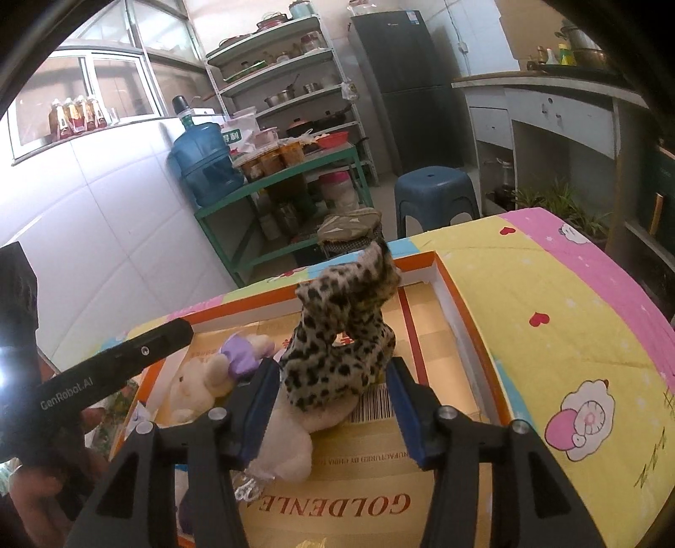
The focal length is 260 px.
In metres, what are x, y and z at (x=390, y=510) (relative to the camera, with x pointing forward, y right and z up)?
(0.101, 0.030, -0.117)

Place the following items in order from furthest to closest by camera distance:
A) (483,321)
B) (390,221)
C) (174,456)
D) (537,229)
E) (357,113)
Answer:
(357,113), (390,221), (537,229), (483,321), (174,456)

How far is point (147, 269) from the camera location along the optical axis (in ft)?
2.422

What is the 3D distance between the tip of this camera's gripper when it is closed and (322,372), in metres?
0.011

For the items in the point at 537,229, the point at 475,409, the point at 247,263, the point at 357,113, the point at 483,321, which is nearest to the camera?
the point at 475,409

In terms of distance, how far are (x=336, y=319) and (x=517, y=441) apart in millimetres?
99

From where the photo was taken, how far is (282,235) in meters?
1.850

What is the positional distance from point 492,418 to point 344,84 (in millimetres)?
2186

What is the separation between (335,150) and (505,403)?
46.29 inches

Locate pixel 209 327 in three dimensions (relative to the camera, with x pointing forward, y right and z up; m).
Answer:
(0.279, -0.147, -0.039)

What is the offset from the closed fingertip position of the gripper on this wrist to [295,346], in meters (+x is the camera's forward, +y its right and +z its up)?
(0.006, -0.022, 0.009)

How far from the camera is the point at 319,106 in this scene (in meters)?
1.829

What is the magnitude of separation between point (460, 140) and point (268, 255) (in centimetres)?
181.5

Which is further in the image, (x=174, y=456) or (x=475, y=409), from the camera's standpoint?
(x=475, y=409)

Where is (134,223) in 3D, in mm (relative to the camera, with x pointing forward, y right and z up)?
(701, -717, 254)

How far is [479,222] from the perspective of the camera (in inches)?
11.39

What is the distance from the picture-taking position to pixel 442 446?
0.212 feet

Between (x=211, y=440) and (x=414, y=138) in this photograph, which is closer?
(x=211, y=440)

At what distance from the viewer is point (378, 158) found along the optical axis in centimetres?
219.3

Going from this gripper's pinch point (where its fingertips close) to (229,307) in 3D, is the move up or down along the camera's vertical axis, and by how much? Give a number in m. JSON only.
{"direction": "up", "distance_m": 0.022}

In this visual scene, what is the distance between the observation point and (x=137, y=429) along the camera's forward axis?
0.194 feet

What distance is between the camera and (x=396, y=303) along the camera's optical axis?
22.5cm

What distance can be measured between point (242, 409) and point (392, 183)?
2.296 metres

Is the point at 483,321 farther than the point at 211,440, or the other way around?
the point at 483,321

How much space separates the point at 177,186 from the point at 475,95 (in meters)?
1.427

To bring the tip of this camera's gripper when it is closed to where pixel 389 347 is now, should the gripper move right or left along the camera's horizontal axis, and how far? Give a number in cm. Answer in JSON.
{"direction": "right", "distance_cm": 3.5}

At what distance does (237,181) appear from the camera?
43.61 inches
